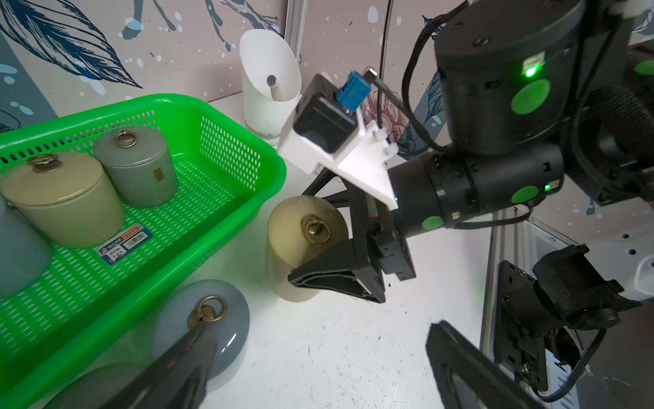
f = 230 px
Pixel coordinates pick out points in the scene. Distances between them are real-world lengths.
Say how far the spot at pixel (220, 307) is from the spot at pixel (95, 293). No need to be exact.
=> 183mm.
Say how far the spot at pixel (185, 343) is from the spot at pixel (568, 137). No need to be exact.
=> 207mm.
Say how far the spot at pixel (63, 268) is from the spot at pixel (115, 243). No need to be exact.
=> 51mm.
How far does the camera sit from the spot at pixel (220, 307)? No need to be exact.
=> 208mm.
